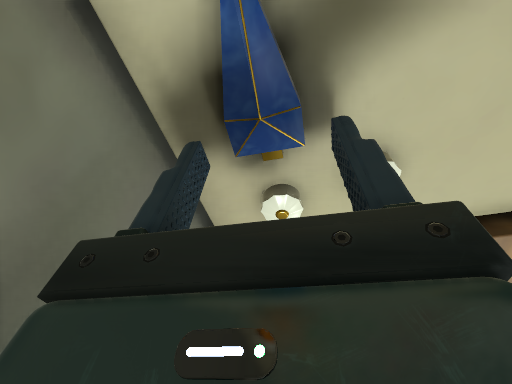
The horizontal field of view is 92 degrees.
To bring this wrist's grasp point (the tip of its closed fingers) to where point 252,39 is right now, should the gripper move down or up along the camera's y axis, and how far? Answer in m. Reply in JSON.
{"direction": "up", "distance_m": 0.049}

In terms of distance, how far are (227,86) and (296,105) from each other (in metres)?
0.043

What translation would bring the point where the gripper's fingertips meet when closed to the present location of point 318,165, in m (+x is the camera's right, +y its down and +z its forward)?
(0.045, 0.008, 0.050)

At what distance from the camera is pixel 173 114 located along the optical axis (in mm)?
178

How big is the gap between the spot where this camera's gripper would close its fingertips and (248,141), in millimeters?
18

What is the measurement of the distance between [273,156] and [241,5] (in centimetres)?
9.9

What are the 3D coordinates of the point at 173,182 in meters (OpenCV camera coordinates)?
(-0.040, -0.005, 0.118)

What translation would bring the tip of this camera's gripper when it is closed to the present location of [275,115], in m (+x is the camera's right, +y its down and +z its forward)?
(0.006, -0.017, -0.001)

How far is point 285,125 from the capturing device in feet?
0.508

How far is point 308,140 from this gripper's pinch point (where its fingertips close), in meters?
0.051

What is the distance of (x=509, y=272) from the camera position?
0.153 ft

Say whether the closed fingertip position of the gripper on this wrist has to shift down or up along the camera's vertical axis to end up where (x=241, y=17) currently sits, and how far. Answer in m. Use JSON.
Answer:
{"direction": "up", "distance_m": 0.056}

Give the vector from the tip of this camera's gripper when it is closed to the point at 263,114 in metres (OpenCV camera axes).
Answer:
(-0.002, -0.017, -0.004)

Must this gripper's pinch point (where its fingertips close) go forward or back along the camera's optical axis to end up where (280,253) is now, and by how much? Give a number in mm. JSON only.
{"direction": "back", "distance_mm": 91}

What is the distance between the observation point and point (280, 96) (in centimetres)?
14.4

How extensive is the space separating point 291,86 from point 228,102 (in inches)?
1.53

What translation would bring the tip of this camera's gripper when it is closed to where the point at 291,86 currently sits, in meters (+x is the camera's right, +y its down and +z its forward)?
(0.015, -0.033, -0.006)

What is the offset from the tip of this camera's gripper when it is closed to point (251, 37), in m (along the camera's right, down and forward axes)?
(-0.008, -0.050, -0.024)

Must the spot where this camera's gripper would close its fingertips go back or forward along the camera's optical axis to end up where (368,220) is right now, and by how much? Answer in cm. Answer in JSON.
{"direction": "back", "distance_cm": 8.9}

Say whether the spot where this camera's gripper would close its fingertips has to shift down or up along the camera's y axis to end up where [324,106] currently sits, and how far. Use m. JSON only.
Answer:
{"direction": "up", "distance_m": 0.030}
